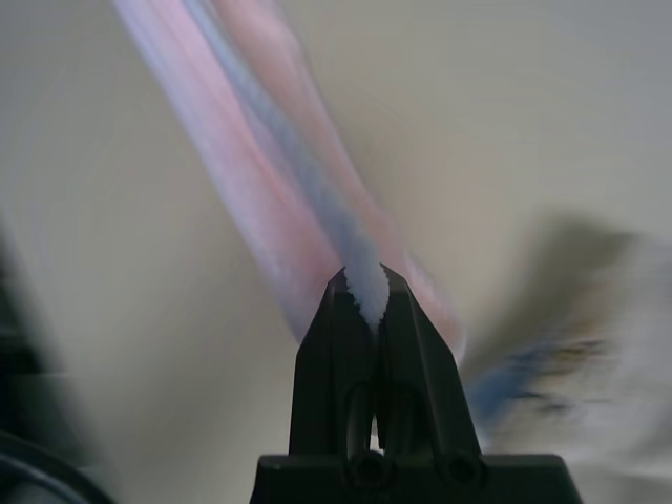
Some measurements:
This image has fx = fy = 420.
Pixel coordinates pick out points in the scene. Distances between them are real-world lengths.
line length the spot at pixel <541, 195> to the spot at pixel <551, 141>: 4.8cm
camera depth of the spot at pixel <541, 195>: 30.5cm
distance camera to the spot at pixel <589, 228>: 30.0cm
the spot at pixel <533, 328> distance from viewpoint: 28.8cm
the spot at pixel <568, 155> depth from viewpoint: 31.2cm
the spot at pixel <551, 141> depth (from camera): 31.7cm
